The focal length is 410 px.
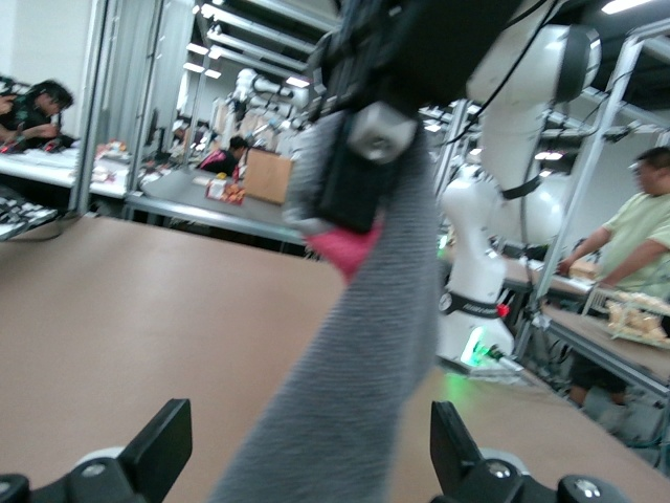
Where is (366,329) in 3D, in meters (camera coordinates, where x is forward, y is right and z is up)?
(0.153, 0.011, -0.028)

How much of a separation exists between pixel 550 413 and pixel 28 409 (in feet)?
2.749

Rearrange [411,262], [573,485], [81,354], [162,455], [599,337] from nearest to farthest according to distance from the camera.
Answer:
1. [573,485]
2. [162,455]
3. [411,262]
4. [81,354]
5. [599,337]

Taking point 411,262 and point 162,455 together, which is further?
point 411,262

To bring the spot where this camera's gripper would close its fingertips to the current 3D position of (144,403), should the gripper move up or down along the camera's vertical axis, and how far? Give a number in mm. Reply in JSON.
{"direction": "down", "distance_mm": 119}

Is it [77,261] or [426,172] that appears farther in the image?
[77,261]

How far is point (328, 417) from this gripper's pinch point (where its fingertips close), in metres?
0.022

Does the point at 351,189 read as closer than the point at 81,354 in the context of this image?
Yes

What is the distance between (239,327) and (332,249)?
0.655 m

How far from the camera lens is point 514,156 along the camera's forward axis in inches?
29.44

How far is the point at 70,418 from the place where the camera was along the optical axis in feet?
1.443

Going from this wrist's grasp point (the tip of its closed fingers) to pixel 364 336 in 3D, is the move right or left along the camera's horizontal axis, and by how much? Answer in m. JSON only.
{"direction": "right", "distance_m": 0.020}

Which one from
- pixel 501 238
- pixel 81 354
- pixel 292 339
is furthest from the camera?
pixel 501 238

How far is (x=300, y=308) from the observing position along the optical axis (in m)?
0.975

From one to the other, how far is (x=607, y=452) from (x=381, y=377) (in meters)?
0.768

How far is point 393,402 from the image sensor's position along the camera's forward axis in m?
0.149

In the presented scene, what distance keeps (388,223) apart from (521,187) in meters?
0.707

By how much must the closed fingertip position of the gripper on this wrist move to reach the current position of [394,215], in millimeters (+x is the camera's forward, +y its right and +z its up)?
(6, 34, 79)

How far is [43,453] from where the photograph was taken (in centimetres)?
38.8

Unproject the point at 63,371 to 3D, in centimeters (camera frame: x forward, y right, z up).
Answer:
(51.3, -35.1, -14.7)

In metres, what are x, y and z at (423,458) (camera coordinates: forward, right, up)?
(0.541, 0.114, -0.271)

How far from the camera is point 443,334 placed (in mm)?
906

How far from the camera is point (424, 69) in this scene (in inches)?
6.56

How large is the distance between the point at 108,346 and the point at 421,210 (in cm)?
58.8

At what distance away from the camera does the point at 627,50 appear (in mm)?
1659

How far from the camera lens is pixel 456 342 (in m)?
0.886

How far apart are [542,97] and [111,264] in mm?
926
